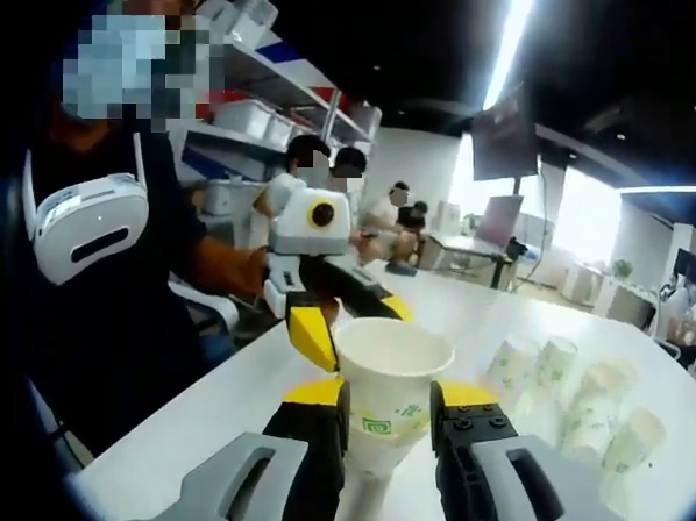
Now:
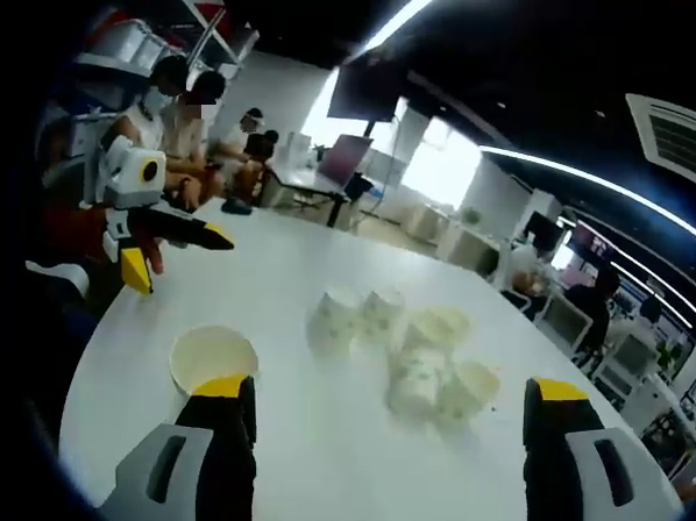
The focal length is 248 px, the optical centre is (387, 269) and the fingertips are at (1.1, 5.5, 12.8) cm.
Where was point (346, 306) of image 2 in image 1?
[524, 354]
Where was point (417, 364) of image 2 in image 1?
[590, 413]
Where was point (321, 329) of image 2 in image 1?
[495, 379]
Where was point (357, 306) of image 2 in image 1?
[534, 355]
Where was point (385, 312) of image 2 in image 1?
[560, 361]
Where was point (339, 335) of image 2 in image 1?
[512, 385]
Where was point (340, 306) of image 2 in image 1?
[518, 354]
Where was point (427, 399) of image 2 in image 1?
[595, 450]
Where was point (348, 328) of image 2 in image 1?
[523, 378]
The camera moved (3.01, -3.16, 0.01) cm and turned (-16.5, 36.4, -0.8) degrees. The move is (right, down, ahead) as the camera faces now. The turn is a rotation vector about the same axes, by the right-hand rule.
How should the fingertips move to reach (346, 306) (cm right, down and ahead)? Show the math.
In image 1: (524, 354)
Lens distortion: too large to triangulate
Depth by eye ≈ 31.6 cm
Right of the camera = (x − centre x) × depth / focal length = (346 − 387) × 31.6 / 248 = -5.2 cm
Down from the camera = (y − centre y) × depth / focal length = (306 − 269) × 31.6 / 248 = 4.7 cm
From the fingertips = (right, down, depth) − fingertips = (-5.2, 4.7, 31.6) − (1.1, 5.5, 12.8) = (-6.3, -0.8, 18.8) cm
Would the fingertips close on that exact spot? no
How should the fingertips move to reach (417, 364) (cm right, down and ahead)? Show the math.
In image 1: (590, 413)
Lens distortion: too large to triangulate
Depth by eye ≈ 30.8 cm
Right of the camera ≈ 3.9 cm
Down from the camera ≈ 12.5 cm
From the fingertips = (right, down, depth) − fingertips = (3.9, 12.5, 30.8) − (1.1, 5.5, 12.8) = (2.8, 7.0, 18.0) cm
Would the fingertips close on that exact spot? no
